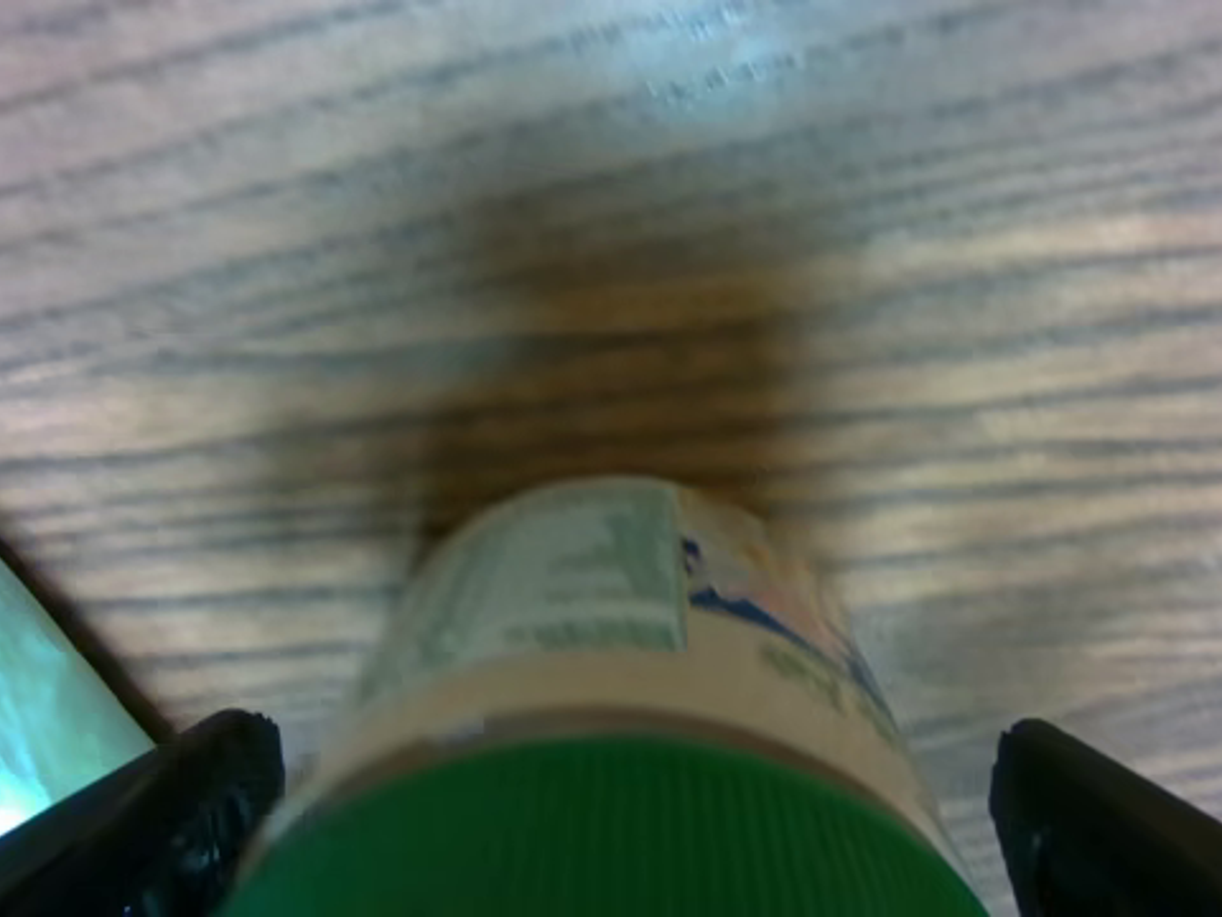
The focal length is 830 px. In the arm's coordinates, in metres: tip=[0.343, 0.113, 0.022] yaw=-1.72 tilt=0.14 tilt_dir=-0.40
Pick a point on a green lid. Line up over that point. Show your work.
Green lid: pixel (622, 826)
Where the gripper would land: (632, 635)
Offset right in the image: about -0.001 m
Offset up in the image: about 0.023 m (measured in the arm's xy plane; from this camera angle, the point appears below the landing spot)
Image right, in the arm's axes = (cos(yaw), sin(yaw)) = (cos(-1.72), sin(-1.72)) = (-0.149, -0.989)
Image up, in the arm's axes = (-sin(yaw), cos(yaw)) = (0.989, -0.149)
Move = offset right * image right + offset up * image up = -0.001 * (-0.149, -0.989) + 0.023 * (0.989, -0.149) = (0.023, -0.002) m
Target = tip + move = (0.343, 0.113) + (0.023, -0.002) = (0.366, 0.111) m
Length of the move = sqrt(0.023^2 + (-0.002)^2) = 0.023 m
Lined up before the move (within 0.02 m)? 0.023 >= 0.02, so no
